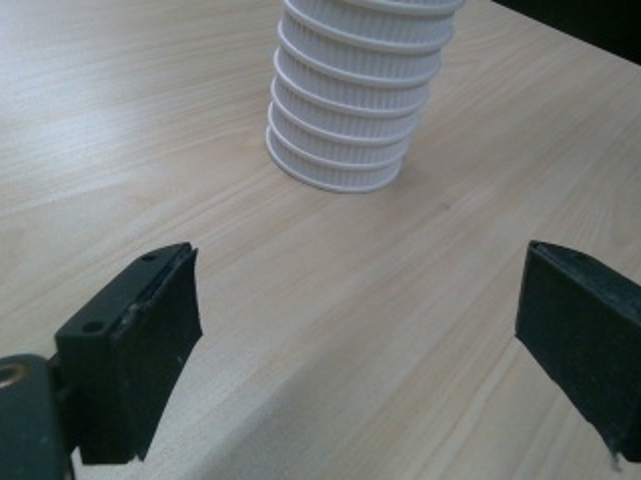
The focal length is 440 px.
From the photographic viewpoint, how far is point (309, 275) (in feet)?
0.61

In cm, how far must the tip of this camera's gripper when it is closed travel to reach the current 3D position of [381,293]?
7.7

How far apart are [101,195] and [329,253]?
0.349ft

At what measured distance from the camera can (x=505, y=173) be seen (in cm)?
26.9

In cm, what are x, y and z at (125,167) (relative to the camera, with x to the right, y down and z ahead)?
(-9.5, -3.6, 21.0)

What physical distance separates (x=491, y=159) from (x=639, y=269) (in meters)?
0.10

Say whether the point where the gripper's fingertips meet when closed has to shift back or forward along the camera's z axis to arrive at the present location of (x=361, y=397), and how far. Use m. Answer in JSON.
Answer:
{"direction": "forward", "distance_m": 0.040}

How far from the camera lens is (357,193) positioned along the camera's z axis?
0.23 metres

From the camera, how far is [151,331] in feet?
0.24

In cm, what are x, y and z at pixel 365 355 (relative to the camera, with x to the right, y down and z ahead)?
(1.7, 4.4, 16.5)

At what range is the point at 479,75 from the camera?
368mm

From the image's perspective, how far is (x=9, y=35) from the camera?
0.897ft

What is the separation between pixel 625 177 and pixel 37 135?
358 millimetres

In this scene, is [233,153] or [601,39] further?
[601,39]

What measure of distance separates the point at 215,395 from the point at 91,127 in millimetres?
162

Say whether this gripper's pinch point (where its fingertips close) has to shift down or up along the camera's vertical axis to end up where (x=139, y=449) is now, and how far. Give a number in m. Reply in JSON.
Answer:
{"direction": "down", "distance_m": 0.026}

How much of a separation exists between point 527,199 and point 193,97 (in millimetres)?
209

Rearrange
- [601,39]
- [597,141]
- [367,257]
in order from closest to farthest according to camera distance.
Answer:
[367,257]
[597,141]
[601,39]

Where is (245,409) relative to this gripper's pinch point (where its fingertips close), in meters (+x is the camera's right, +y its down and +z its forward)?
(-0.033, 0.048, 0.030)

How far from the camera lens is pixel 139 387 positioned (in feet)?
0.23

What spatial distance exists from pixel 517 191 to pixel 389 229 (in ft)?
0.32

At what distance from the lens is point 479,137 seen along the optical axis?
0.967 ft

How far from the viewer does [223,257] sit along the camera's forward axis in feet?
0.61

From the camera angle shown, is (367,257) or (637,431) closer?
(637,431)

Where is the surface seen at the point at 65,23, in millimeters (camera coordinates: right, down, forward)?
(-177, -151, 298)

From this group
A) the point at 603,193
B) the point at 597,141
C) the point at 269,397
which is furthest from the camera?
the point at 597,141

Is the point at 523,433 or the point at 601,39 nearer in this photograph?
the point at 523,433
